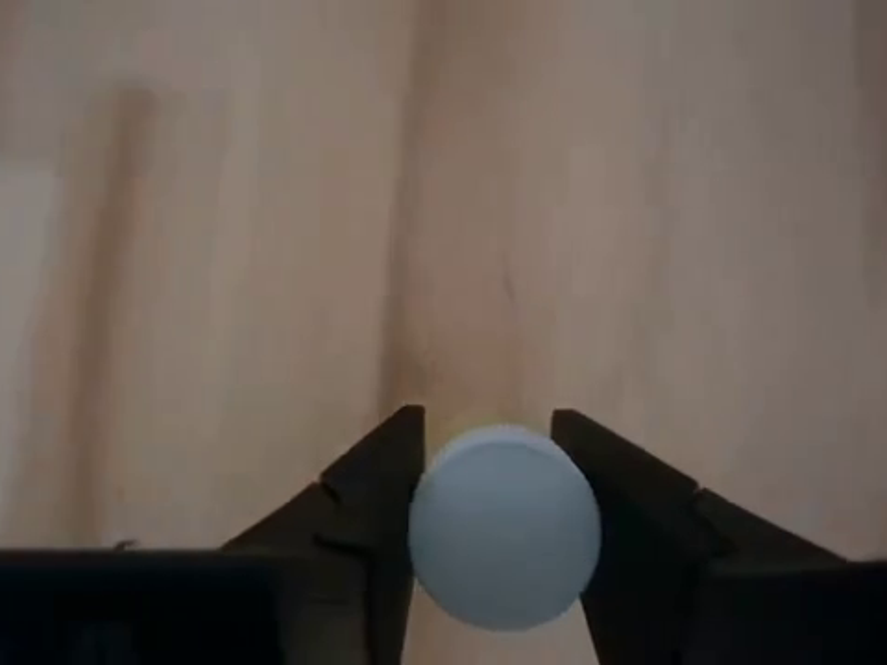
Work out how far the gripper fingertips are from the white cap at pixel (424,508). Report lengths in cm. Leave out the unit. 3.2
